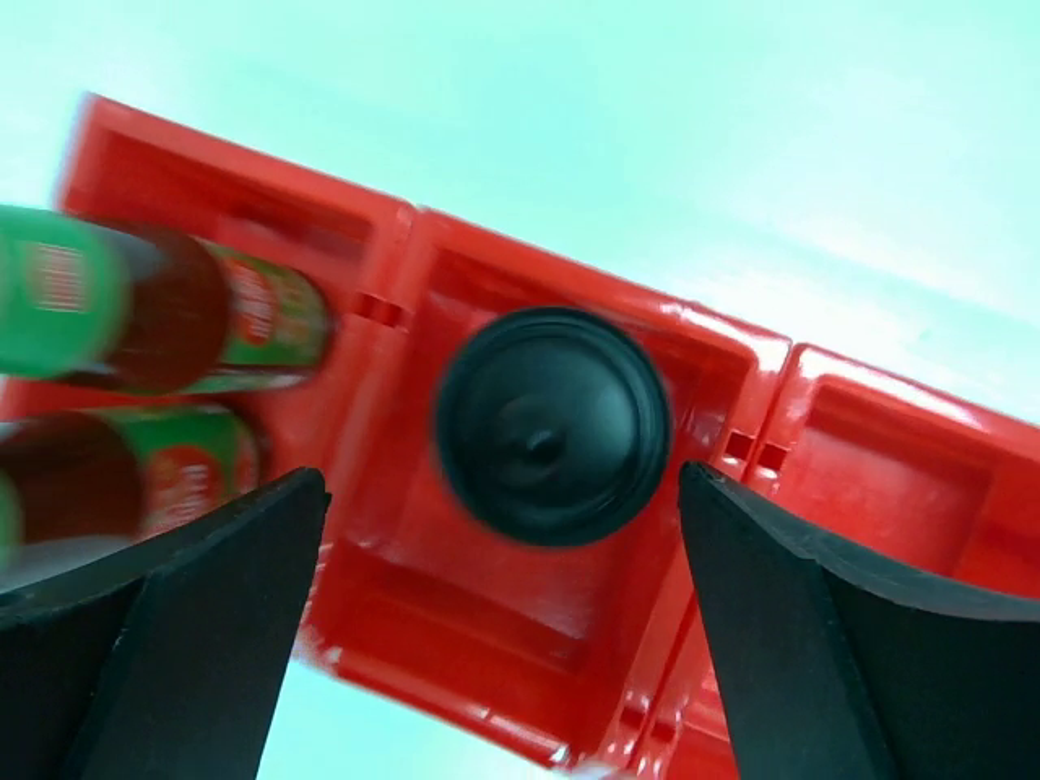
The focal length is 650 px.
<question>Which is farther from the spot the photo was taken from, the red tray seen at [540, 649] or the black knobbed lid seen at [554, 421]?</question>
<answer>The red tray.</answer>
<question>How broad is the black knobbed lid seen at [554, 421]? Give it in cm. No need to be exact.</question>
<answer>Roughly 6 centimetres.</answer>
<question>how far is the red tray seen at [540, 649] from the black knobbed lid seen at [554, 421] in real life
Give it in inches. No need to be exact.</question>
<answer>Roughly 6 inches.</answer>
